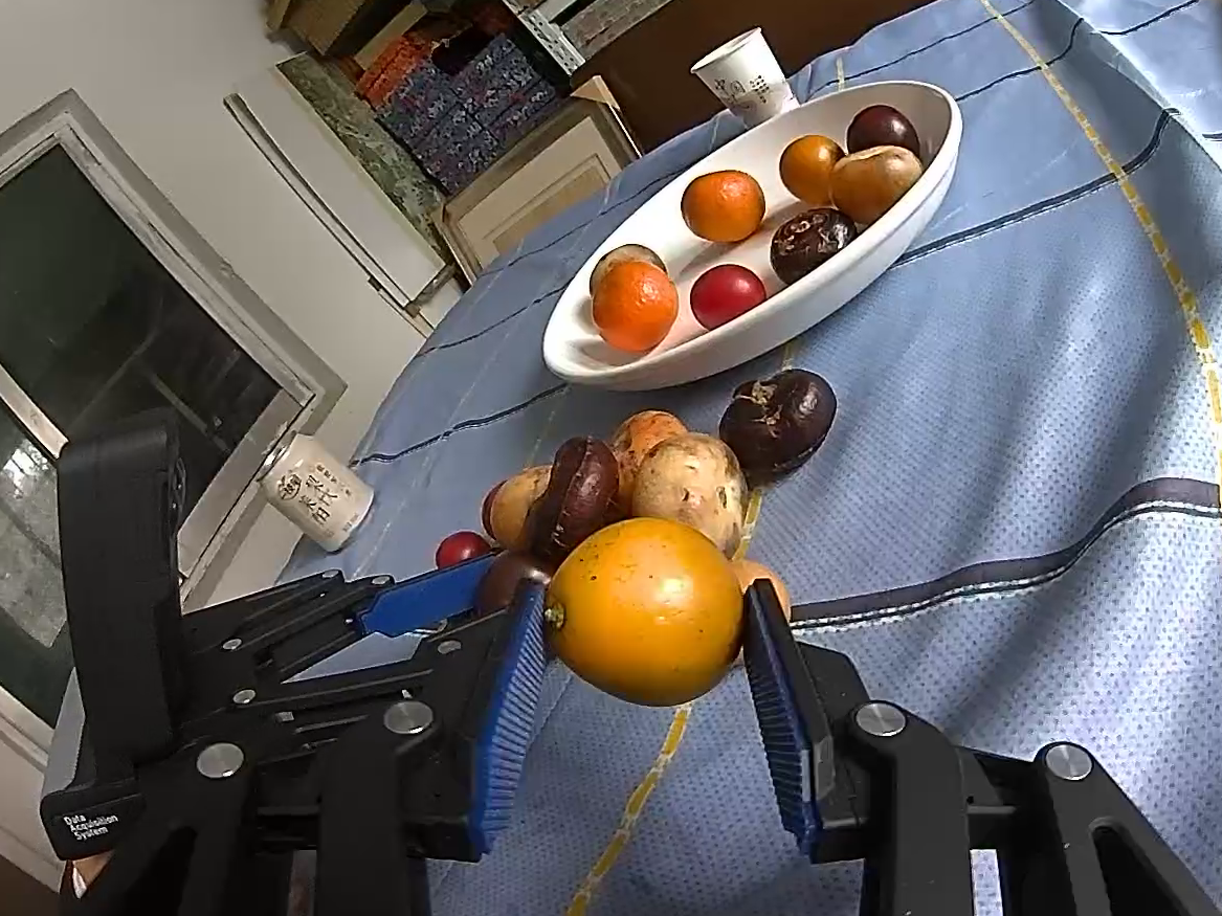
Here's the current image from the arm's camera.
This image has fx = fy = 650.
Operator: A list sorted from nearest to farthest from the camera puts the wrinkled dark fruit @ (774, 426) before the smaller orange fruit @ (721, 204). Is that order correct or wrong?
(A) wrong (B) correct
Robot: B
Operator: A gripper starting at the camera moves straight at a fixed speed. Which of the wrinkled dark fruit @ (774, 426) or the smaller orange fruit @ (721, 204) takes more time to reach?
(A) the smaller orange fruit (B) the wrinkled dark fruit
Robot: A
